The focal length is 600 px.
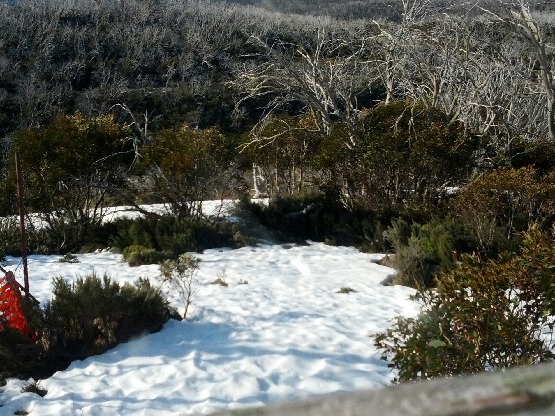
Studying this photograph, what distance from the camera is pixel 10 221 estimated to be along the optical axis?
392 inches

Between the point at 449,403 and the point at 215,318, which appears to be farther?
the point at 215,318

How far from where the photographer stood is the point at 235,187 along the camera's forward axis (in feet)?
37.3

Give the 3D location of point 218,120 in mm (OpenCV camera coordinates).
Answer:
(-2807, -4157, 28438)

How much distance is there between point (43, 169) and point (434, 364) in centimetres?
836

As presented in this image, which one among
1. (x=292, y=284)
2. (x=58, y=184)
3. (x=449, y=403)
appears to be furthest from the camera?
(x=58, y=184)

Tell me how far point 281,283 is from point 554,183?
3.94 m

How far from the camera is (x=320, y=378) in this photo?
4168mm

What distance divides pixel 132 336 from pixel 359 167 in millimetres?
5896

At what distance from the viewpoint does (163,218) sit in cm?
984

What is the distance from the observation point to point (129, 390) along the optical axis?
13.3 ft

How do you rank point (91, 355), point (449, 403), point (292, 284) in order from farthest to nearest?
point (292, 284) → point (91, 355) → point (449, 403)

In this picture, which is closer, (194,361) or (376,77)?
(194,361)

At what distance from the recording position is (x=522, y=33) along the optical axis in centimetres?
1035

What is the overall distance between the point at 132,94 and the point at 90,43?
5.90 meters

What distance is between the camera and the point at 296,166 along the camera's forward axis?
12089 millimetres

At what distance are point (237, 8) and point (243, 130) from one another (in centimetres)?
1547

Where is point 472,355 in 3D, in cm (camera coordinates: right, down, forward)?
(97, 74, 301)

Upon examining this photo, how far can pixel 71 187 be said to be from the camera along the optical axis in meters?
9.89

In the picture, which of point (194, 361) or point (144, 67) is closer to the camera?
point (194, 361)

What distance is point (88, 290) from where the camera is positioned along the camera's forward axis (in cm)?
507

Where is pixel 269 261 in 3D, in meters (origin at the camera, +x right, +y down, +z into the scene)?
(-0.11, 0.73, 8.22)

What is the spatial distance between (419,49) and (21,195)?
312 inches
